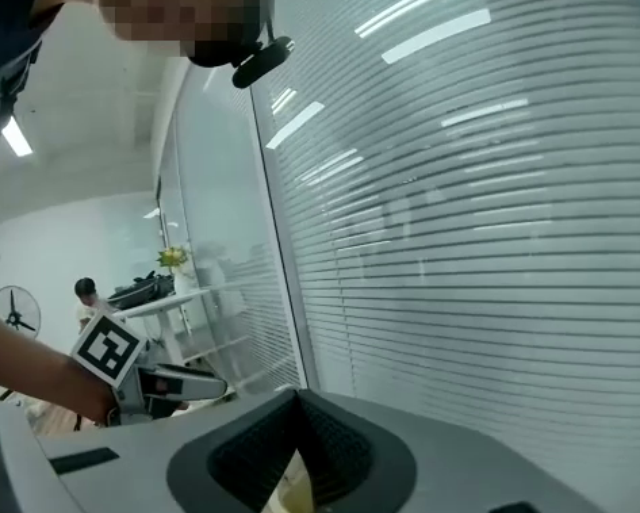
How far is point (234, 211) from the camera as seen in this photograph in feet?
2.08

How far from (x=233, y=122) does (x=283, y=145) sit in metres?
0.28

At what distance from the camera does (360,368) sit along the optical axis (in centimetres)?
42.2

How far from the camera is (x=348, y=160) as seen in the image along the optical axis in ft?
1.12

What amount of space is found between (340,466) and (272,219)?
0.50 meters

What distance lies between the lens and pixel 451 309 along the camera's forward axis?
0.927ft

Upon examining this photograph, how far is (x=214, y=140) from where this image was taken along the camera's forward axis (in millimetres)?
658

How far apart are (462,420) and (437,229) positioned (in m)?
0.36

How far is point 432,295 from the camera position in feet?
0.99

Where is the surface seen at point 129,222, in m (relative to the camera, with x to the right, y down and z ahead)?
(-2.023, -0.433, 1.698)

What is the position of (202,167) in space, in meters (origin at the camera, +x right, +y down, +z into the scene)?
(-0.481, -0.385, 0.758)

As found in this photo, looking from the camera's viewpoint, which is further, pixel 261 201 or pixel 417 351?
pixel 261 201

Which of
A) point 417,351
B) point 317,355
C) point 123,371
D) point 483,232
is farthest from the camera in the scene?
point 317,355

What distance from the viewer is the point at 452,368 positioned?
288 mm

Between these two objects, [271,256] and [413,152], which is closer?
[413,152]

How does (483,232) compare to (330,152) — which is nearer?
(483,232)

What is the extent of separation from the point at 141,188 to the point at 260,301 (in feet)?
7.55

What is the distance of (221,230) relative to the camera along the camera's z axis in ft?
2.38

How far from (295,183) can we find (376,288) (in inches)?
10.94

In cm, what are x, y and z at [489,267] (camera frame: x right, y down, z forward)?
(22.9, 0.8, 23.6)

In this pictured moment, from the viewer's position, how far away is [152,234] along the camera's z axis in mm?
1802

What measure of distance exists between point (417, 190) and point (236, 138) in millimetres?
545

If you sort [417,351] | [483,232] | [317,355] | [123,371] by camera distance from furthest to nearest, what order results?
[317,355]
[417,351]
[483,232]
[123,371]
